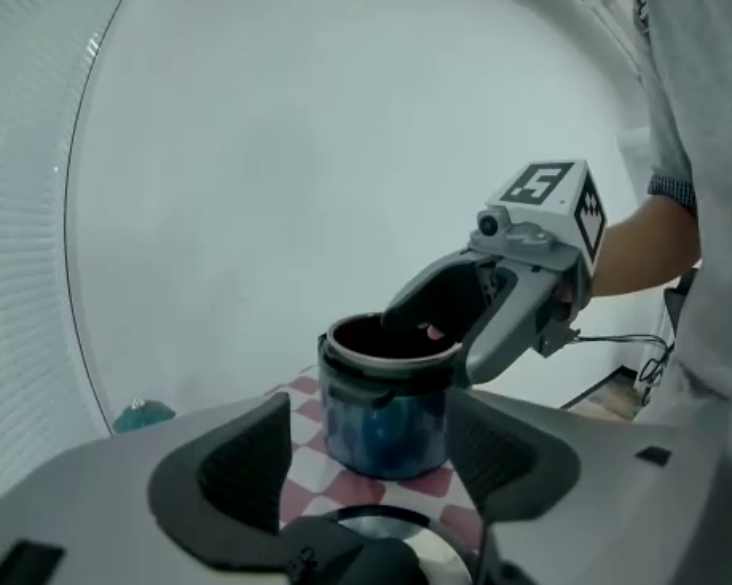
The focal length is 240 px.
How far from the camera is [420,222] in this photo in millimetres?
783

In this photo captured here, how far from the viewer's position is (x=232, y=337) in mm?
675

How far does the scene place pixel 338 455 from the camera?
14.12 inches

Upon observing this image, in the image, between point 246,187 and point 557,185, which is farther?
point 246,187

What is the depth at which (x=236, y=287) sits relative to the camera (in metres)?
0.653

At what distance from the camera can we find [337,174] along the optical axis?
2.214 feet

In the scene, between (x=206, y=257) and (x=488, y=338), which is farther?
(x=206, y=257)

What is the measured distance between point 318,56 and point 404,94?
12.66 inches

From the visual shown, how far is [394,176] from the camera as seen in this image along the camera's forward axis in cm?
72.6

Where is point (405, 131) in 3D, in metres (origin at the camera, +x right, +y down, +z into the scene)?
(0.137, -0.544, 0.707)

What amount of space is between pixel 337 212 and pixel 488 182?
0.626 meters

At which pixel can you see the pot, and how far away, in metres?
(388, 408), 0.297 metres

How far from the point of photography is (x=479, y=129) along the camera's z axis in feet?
2.580

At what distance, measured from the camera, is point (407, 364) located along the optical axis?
0.300 meters

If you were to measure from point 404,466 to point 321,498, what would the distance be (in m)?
0.133

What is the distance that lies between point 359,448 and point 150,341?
2.219ft

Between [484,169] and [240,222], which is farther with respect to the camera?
[484,169]

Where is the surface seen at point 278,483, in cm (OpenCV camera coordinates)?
(-3.1, 6.8, 7.1)
